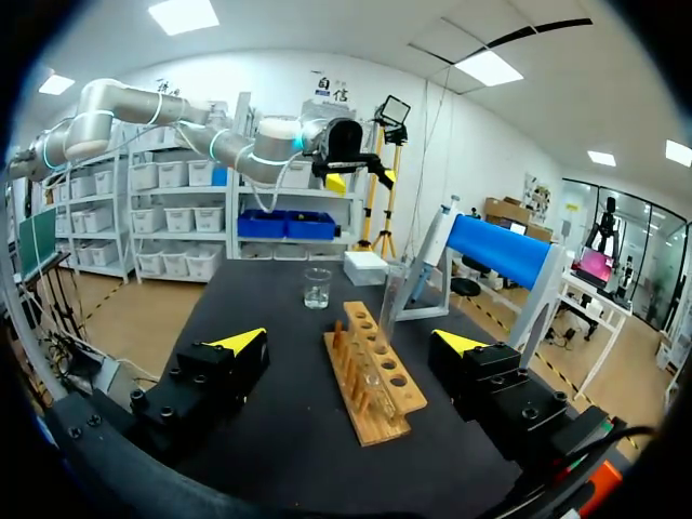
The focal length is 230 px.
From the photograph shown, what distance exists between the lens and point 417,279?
491mm

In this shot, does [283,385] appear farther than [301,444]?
Yes

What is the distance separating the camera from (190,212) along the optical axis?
5.496 feet

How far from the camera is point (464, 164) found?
273.5cm

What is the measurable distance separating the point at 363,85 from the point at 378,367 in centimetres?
275.6

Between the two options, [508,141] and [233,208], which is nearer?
[233,208]

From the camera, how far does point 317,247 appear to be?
2.362 meters

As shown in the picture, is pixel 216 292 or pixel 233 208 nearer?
pixel 216 292

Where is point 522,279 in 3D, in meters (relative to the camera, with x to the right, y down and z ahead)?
(0.240, 0.036, 0.251)

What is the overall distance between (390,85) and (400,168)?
3.482 ft

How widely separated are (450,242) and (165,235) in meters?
2.270

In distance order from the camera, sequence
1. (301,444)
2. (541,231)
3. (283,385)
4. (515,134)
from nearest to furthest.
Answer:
(301,444) < (283,385) < (541,231) < (515,134)

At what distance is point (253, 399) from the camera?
26.3 centimetres

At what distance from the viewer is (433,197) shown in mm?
2753

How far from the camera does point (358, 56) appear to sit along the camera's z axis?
190.8 cm

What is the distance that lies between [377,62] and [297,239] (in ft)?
7.482

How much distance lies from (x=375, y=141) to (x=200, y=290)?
2.117 meters

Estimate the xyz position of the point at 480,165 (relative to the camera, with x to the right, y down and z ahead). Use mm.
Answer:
(1924, -1297, 2811)

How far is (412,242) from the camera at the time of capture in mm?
2873

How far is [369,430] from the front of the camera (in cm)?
22.9

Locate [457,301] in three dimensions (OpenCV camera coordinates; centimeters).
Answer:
(115.9, 51.4, 224.1)

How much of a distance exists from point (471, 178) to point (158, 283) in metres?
4.140

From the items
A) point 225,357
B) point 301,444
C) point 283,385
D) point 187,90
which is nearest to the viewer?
point 225,357
